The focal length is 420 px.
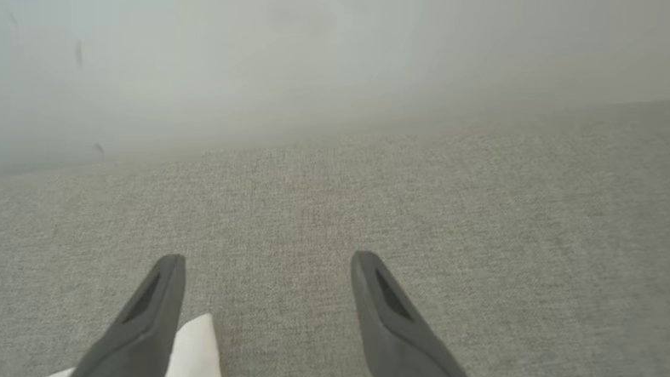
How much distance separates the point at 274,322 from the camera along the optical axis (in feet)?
0.438

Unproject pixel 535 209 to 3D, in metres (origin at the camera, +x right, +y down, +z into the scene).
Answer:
(0.074, 0.008, 0.163)

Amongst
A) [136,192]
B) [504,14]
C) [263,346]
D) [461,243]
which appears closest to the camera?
[263,346]

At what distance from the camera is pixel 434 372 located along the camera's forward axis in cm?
7.2

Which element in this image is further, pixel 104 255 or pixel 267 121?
pixel 267 121

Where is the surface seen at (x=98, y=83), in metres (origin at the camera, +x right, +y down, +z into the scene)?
(-0.180, -0.081, 0.313)

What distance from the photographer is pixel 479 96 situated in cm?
36.2

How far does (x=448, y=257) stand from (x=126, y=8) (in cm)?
26.4

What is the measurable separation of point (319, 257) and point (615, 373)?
0.095 meters

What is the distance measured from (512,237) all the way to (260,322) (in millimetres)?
94

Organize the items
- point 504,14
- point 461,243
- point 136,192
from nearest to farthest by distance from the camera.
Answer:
point 461,243
point 136,192
point 504,14

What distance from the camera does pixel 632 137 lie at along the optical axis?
190mm

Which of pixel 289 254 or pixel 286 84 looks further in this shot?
pixel 286 84

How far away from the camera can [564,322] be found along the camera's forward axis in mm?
130

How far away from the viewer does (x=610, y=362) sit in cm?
12.1

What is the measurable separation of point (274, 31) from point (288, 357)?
244 mm

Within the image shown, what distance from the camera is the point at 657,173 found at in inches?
6.85

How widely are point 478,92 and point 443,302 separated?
0.260 meters

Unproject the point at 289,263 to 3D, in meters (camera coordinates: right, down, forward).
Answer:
(-0.017, 0.027, 0.151)

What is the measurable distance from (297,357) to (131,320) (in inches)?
2.41

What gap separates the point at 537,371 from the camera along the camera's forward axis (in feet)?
0.391

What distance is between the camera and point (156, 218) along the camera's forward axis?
0.176 meters

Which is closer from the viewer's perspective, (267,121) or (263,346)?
(263,346)
